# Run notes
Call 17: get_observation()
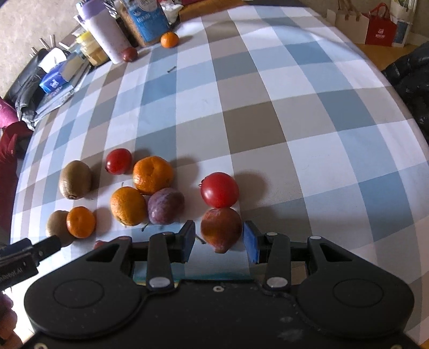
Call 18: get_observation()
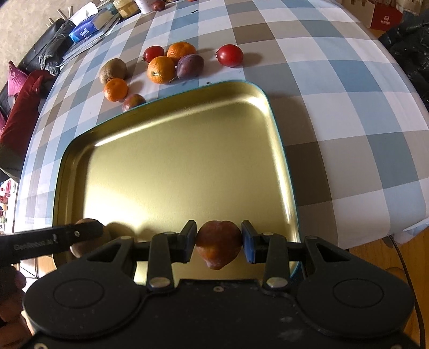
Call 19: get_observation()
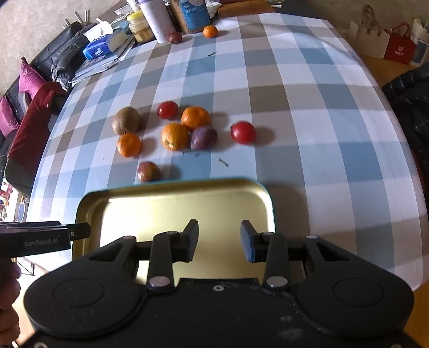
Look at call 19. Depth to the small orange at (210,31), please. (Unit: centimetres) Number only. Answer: 41.1
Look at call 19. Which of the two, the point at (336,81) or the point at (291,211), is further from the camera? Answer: point at (336,81)
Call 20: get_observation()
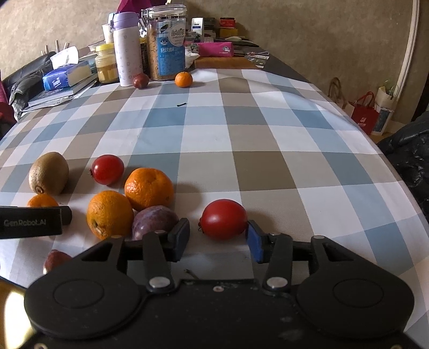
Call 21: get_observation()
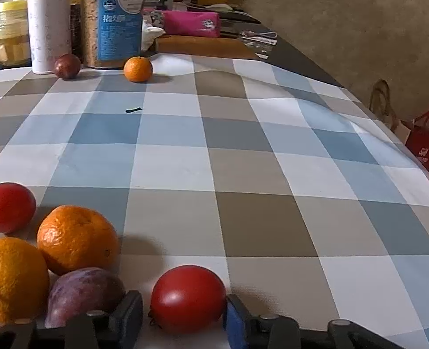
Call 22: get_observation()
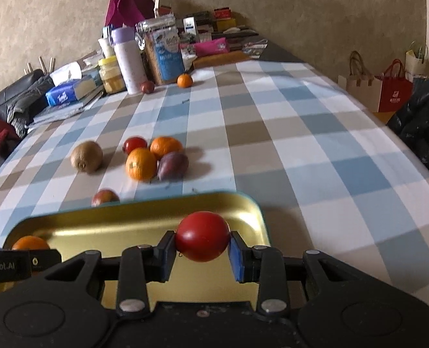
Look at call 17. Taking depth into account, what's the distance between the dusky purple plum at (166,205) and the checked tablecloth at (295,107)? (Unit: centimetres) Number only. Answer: 18.4
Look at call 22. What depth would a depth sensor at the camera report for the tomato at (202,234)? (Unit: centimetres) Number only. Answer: 12.5
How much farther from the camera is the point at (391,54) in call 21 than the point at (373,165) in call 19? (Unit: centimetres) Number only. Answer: 136.6
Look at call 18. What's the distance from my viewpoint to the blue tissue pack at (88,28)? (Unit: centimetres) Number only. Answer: 43.7
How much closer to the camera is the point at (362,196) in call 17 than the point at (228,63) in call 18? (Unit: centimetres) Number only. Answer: 7.2
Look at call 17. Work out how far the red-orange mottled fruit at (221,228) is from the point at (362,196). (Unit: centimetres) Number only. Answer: 14.5
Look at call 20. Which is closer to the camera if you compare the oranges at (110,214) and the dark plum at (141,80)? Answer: oranges
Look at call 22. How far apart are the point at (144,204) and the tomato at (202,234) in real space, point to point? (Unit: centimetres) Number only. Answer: 12.7
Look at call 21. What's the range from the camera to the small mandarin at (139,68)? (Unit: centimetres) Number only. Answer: 40.2
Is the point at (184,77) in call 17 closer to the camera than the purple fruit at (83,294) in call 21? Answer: No.
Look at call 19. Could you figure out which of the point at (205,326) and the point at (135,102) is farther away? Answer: point at (135,102)
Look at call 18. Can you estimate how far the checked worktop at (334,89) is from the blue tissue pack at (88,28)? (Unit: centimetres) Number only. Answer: 76.2
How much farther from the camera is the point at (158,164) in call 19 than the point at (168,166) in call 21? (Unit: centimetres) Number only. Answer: 4.0
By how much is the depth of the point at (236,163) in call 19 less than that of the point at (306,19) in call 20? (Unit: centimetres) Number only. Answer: 82.8
